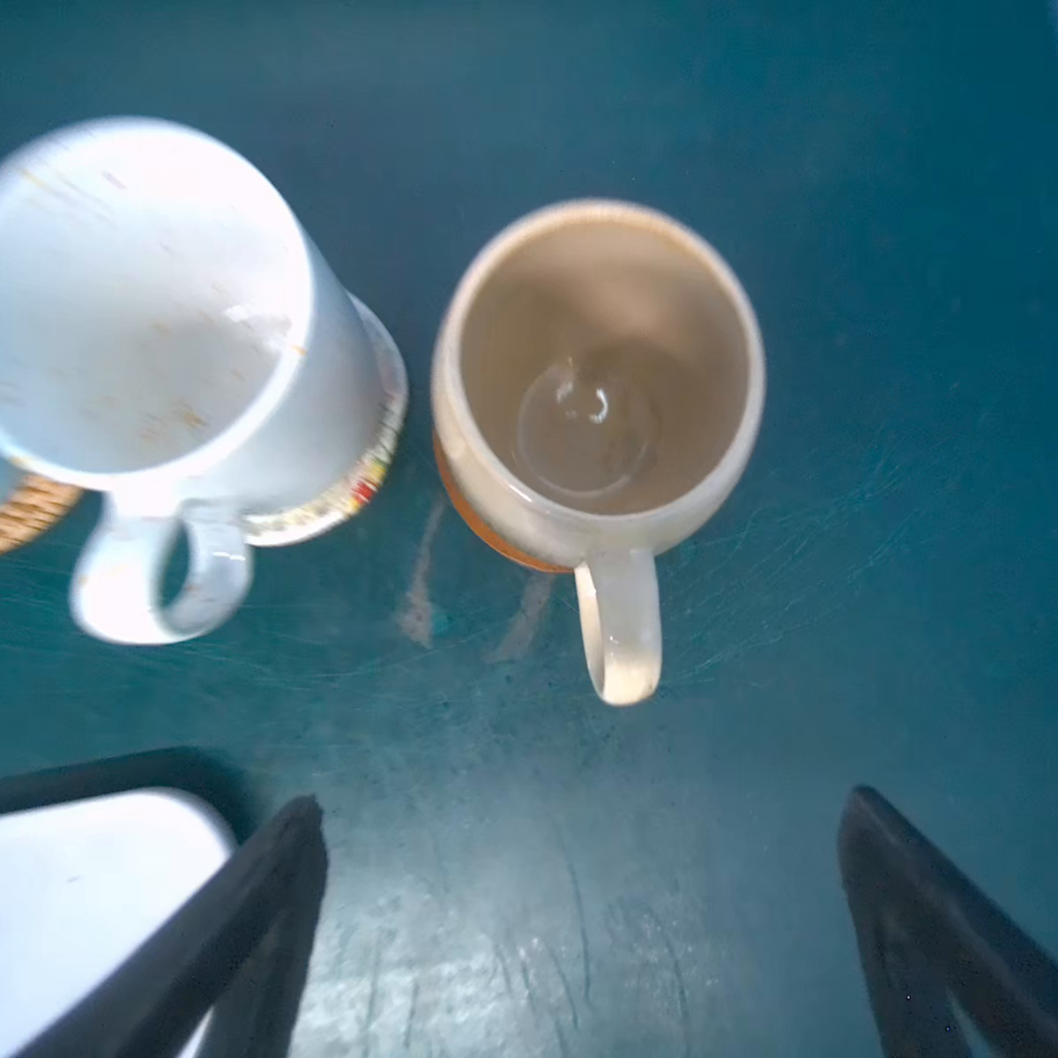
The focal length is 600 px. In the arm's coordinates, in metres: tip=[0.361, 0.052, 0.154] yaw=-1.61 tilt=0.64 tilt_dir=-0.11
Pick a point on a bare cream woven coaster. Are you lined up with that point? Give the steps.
Bare cream woven coaster: pixel (39, 501)
Spot straight below the gripper: (540, 688)
Error right in the picture ≈ -0.199 m
Error up in the picture ≈ 0.069 m
Picture right, in the arm's axes = (cos(yaw), sin(yaw)) = (cos(-1.61), sin(-1.61)) = (-0.039, -0.999)
Picture up, in the arm's axes = (-sin(yaw), cos(yaw)) = (0.999, -0.039)
Move = error right × picture right + error up × picture up = -0.199 × (-0.039, -0.999) + 0.069 × (0.999, -0.039) = (0.077, 0.196) m
Target = tip + move = (0.361, 0.052) + (0.077, 0.196) = (0.438, 0.248) m
Length of the move = √(0.077² + 0.196²) = 0.211 m
Lined up (within 0.02 m)? 0.211 ≥ 0.02, so no
